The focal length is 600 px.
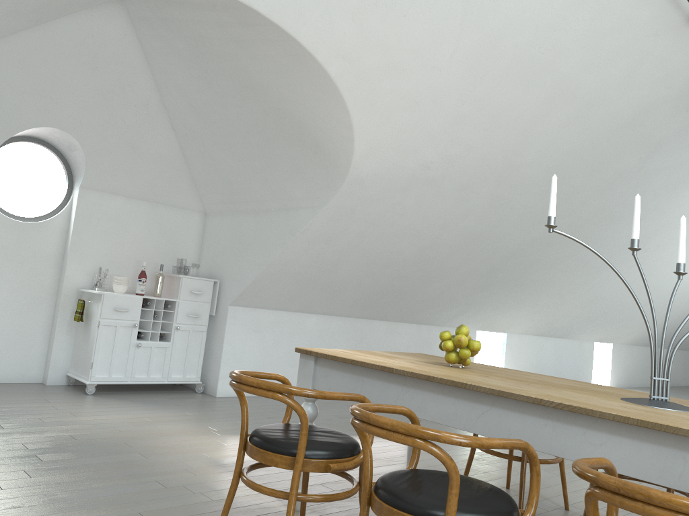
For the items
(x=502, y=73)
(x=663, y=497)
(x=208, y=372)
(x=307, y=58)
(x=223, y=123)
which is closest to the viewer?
(x=663, y=497)

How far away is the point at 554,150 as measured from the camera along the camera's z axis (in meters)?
5.60

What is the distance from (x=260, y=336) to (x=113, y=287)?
5.12 feet

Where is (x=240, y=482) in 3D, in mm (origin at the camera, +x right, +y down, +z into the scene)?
(-577, 1349, 3312)

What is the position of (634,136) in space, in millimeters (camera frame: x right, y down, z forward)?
(2860, -1020, 5875)

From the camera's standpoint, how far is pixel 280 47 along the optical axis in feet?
12.6

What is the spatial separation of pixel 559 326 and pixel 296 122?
7217mm

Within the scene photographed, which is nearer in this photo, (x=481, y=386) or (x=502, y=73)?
(x=481, y=386)

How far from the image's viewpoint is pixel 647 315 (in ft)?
37.4

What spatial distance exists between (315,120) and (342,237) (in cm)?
141

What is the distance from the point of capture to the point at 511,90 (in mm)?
4695

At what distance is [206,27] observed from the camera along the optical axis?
4.05 m

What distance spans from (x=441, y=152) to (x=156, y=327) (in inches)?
125

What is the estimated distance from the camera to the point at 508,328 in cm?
937

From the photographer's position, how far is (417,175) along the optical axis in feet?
17.2

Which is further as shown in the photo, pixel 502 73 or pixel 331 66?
pixel 502 73

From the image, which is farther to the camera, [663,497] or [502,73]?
[502,73]

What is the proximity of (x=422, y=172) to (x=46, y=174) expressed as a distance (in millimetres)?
35045

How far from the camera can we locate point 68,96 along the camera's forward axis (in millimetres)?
4977

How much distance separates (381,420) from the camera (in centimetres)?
172

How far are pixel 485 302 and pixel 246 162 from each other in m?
4.20

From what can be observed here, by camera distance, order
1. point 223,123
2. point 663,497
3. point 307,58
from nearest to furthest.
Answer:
point 663,497, point 307,58, point 223,123

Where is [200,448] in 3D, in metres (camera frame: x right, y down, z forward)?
(-0.95, 1.37, 3.93)
